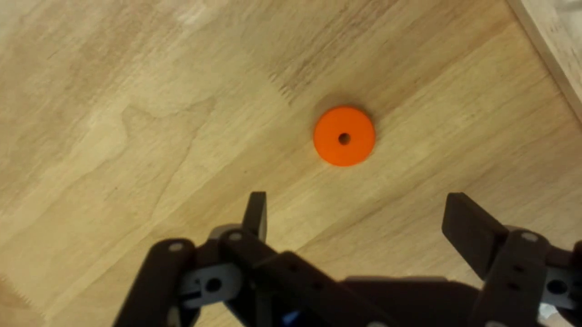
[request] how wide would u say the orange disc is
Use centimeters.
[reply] ~3.6 cm
